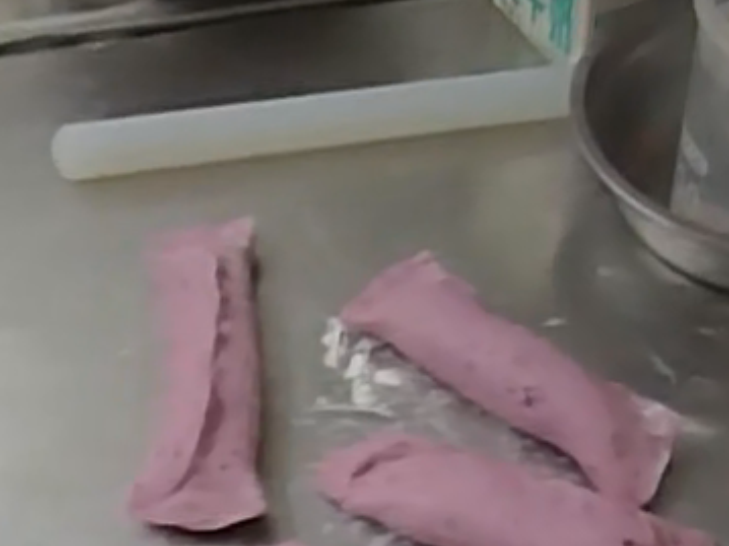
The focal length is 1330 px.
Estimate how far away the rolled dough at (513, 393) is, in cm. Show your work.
Opposite edges: (372, 281), (665, 472)
Real span ~ 14.6 cm
Span in pixels = sqrt((665 - 372)**2 + (472 - 281)**2) = 350 px
Depth = focal length * real span / span in pixels = 1330 * 14.6 / 350 = 55.5 cm
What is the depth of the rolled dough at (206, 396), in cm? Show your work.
Opposite edges: (189, 229), (200, 533)
Real span ~ 12.6 cm
Span in pixels = sqrt((200 - 189)**2 + (533 - 229)**2) = 304 px
Depth = focal length * real span / span in pixels = 1330 * 12.6 / 304 = 55.1 cm
